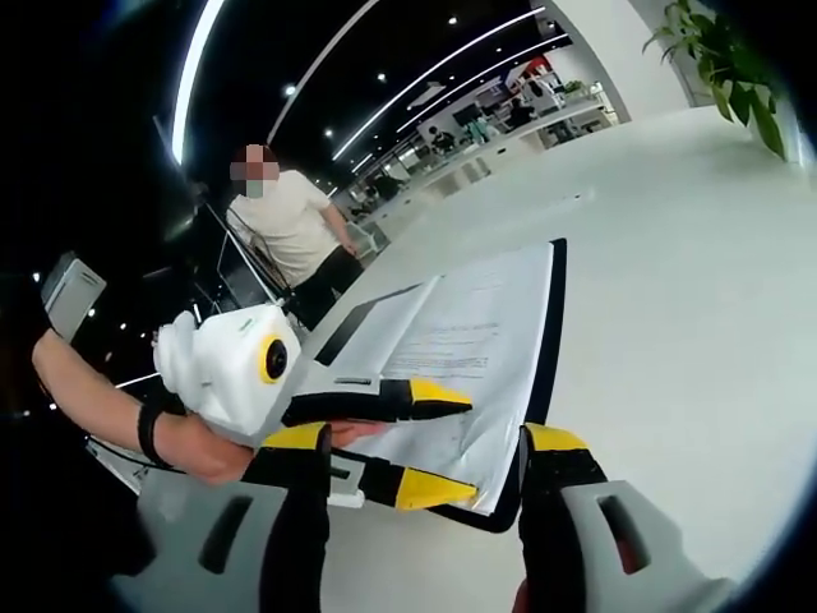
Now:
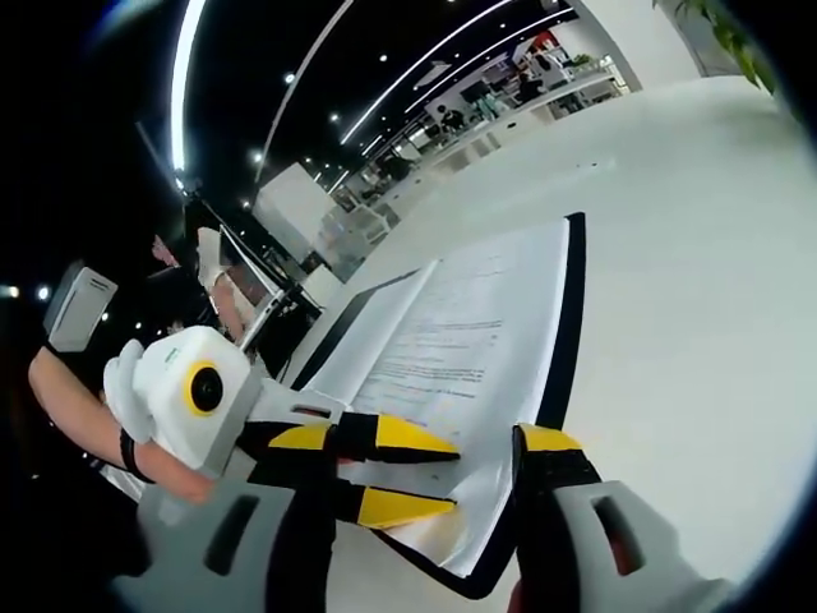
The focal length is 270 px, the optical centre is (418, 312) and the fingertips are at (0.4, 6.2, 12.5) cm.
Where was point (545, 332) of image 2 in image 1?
[534, 334]
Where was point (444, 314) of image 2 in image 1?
[450, 319]
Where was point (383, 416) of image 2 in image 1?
[414, 382]
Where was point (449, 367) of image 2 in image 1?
[459, 358]
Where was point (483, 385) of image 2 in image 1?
[488, 369]
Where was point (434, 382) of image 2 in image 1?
[446, 370]
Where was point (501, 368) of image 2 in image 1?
[501, 357]
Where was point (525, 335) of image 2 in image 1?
[519, 334]
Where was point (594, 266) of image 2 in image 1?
[572, 282]
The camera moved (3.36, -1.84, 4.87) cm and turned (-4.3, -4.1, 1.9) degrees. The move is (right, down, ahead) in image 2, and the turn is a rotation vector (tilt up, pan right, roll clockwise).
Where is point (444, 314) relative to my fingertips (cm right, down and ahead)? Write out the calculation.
Match in image 1: (450, 319)
Lens distortion: small
Corrected for the turn = (450, 319) rotated by (4.3, 4.1, -1.9) degrees = (470, 297)
Shift in x = 470 - 444 = 26 px
Pixels from centre = 470 - 418 = 52 px
Depth = (focal length × move right - pixels from centre × move ahead) / shift = (270 × 3.36 - 52 × 4.87) / 26 = (907.2 - 253.24) / 26 = 653.96 / 26 = 25.2 cm
Right of the camera = (x - centre x) × depth / focal length = (444 - 418) × 25.2 / 270 = 2.4 cm
Down from the camera = (y - centre y) × depth / focal length = (314 - 312) × 25.2 / 270 = 0.2 cm
From the fingertips = (right, down, depth) - fingertips = (2.4, 0.2, 25.2) - (0.4, 6.2, 12.5) = (2.0, -6.0, 12.7) cm
Between the fingers? no
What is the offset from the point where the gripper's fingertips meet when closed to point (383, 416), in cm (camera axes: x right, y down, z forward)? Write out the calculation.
Match in image 1: (414, 382)
Lens distortion: small
Corrected for the turn = (414, 382) rotated by (4.3, 4.1, -1.9) degrees = (435, 361)
Shift in y = 361 - 416 = -55 px
Pixels from centre = 361 - 312 = 49 px
Depth = (focal length × move down - pixels from centre × move ahead) / shift = (270 × (-1.84) - 49 × 4.87) / (-55) = (-496.8 - 238.63) / (-55) = -735.43 / (-55) = 13.4 cm
Right of the camera ≈ -1.8 cm
Down from the camera ≈ 5.5 cm
From the fingertips = (right, down, depth) - fingertips = (-1.8, 5.5, 13.4) - (0.4, 6.2, 12.5) = (-2.2, -0.7, 0.9) cm
Between the fingers? maybe
